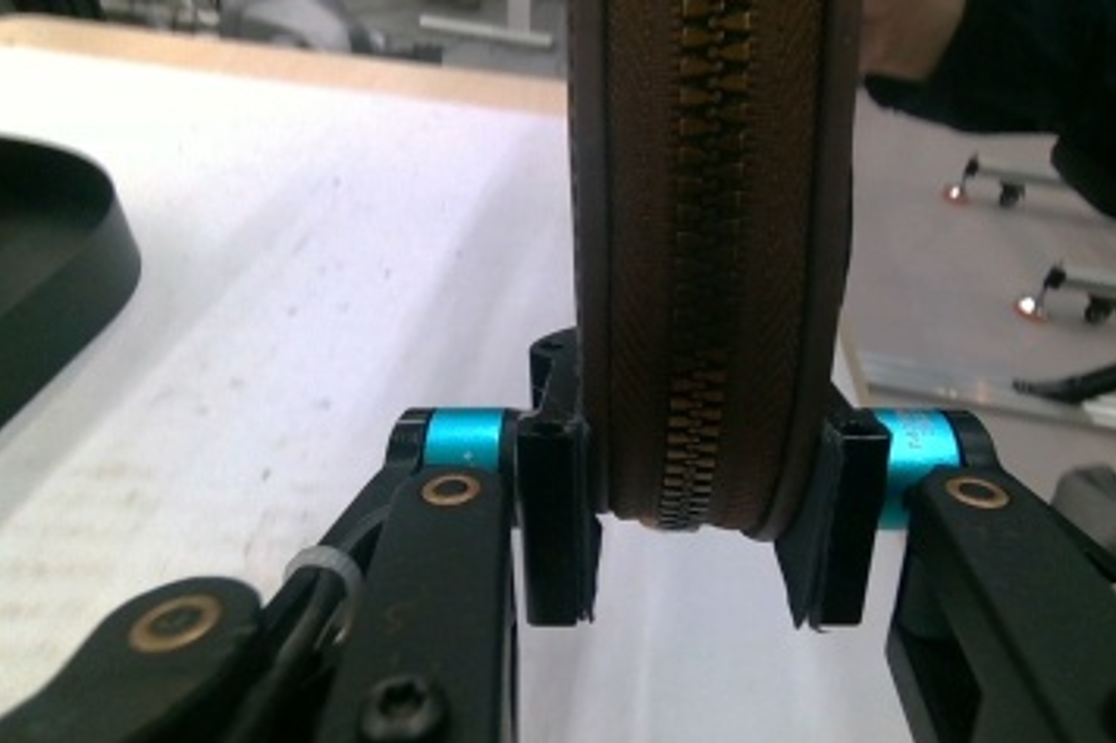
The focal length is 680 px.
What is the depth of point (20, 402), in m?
0.213
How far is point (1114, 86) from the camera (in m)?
0.300
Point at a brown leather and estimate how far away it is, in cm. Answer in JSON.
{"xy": [713, 83], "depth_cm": 6.8}
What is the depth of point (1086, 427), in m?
1.405
